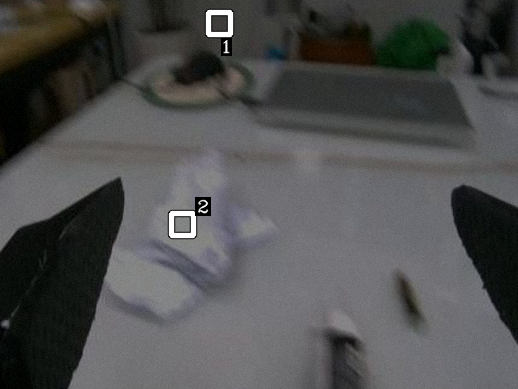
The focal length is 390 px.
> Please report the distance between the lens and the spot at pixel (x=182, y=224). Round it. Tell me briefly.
About 0.38 metres.
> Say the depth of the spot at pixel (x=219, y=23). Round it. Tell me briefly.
Roughly 2.61 metres.
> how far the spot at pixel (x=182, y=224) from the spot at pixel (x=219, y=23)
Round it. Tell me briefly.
About 2.41 metres, straight-line.
